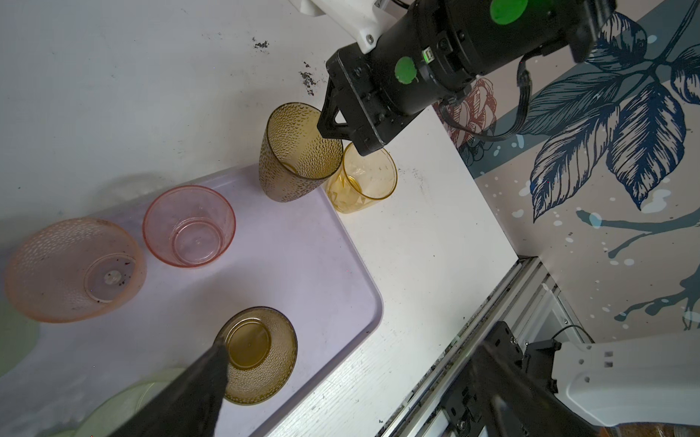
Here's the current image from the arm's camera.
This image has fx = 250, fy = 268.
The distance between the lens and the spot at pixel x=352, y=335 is 350 millimeters.
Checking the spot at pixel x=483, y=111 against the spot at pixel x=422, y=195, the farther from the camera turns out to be the spot at pixel x=483, y=111.
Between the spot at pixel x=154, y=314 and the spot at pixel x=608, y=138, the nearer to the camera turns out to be the spot at pixel x=154, y=314.
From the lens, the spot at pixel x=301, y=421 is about 300 millimeters away.
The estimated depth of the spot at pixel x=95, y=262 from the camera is 250 millimeters.
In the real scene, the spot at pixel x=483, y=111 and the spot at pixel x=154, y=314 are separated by 664 millimeters, point to point.
